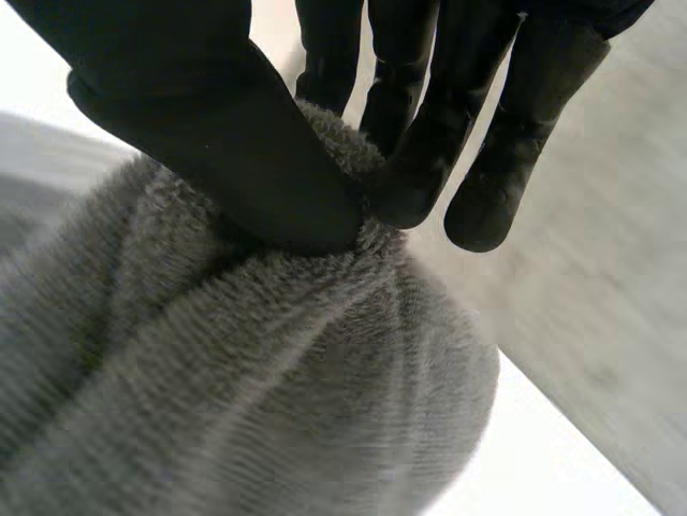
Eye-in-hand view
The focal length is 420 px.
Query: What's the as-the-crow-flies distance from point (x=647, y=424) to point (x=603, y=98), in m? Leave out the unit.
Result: 0.41
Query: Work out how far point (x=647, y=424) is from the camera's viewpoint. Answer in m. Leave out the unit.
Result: 0.50
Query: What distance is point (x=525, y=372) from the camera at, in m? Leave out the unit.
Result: 0.58
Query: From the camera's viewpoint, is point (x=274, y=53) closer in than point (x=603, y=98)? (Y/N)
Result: N.
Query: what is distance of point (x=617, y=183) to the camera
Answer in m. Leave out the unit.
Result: 0.53
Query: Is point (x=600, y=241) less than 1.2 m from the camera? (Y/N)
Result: Y.
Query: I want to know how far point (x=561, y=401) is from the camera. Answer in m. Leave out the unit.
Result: 0.55
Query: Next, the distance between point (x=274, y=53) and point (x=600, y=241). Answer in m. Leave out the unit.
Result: 0.69
